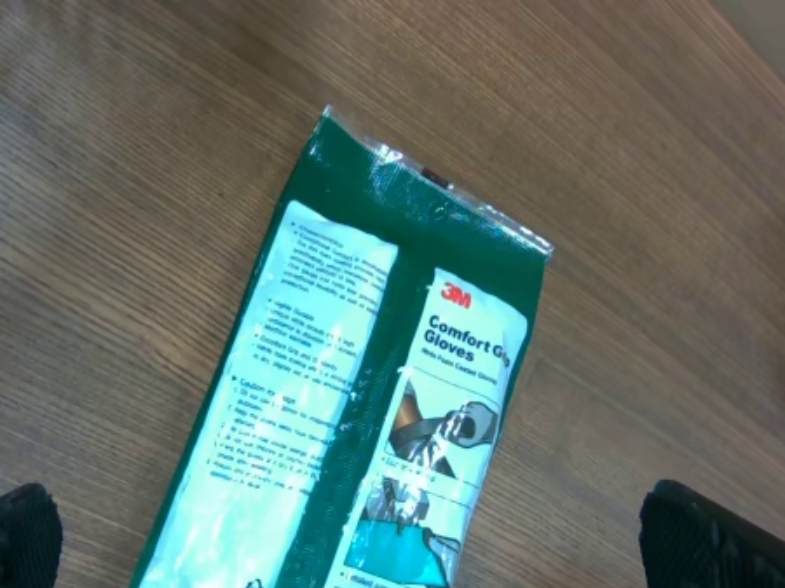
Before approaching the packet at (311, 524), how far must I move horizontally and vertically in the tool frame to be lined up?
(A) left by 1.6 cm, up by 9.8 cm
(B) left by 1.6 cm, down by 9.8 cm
B

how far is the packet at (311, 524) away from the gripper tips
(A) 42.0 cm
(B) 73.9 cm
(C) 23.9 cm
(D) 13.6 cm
D

